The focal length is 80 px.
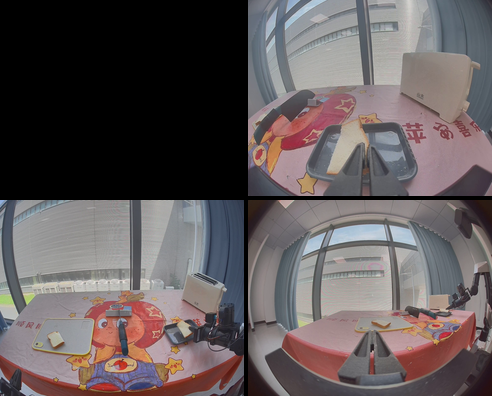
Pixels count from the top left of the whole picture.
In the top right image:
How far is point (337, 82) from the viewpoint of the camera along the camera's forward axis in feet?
2.920

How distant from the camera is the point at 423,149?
0.107 meters

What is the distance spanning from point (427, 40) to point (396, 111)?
753 millimetres

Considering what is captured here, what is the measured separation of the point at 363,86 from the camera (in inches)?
18.32

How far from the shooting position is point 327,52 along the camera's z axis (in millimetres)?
754

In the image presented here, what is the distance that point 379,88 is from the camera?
0.416 m

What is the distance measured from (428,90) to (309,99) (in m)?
0.422

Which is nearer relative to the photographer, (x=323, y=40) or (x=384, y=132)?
(x=384, y=132)

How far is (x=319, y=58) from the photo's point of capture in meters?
0.801

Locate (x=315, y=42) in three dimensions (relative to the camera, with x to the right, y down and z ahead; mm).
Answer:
(-632, -664, 719)

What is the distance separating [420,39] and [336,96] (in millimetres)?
805

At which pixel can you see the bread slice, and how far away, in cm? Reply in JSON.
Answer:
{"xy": [345, 148], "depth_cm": 8.4}

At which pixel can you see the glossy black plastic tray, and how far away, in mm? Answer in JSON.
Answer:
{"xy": [386, 148], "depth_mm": 116}

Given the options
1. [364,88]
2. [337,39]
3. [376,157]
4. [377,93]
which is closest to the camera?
[376,157]

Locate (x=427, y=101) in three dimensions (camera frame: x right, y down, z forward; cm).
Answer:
(16.9, 0.9, 20.5)

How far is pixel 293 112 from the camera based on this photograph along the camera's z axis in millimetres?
199

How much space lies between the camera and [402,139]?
122mm

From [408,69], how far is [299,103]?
16.23 inches

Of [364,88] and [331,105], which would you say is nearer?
[331,105]
